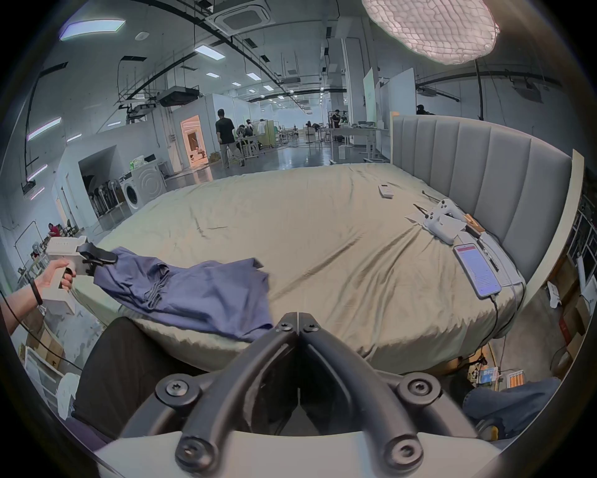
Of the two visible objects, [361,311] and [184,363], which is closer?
[361,311]

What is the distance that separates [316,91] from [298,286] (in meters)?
7.82

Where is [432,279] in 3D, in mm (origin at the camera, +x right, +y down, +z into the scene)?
(273, 82, 286)

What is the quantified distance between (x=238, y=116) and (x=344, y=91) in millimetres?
4389

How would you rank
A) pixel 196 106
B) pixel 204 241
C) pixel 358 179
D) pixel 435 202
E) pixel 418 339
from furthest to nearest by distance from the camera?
pixel 196 106, pixel 358 179, pixel 435 202, pixel 204 241, pixel 418 339

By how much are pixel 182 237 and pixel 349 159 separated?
12.748 feet

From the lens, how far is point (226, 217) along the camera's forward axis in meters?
0.61

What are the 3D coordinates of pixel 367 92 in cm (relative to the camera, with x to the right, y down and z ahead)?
(164.7, -347.8, 302.5)

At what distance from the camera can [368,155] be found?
12.355 ft

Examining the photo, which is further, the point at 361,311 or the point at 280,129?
the point at 280,129

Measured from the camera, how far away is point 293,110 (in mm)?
5883

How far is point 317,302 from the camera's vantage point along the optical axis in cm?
29.1

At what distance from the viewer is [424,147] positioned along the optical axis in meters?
0.64

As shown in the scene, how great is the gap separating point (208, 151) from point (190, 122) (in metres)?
1.64

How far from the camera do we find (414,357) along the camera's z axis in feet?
0.71

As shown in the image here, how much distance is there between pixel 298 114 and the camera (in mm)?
5945

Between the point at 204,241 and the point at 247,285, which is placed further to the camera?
the point at 204,241

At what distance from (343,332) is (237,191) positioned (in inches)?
32.32

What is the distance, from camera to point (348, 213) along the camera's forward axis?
53.8 cm

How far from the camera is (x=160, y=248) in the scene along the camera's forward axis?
19.35 inches

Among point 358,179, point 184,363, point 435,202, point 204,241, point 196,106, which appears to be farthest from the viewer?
point 196,106

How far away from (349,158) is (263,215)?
385.2cm

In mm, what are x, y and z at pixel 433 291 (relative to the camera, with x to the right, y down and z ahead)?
(257, 100, 263)
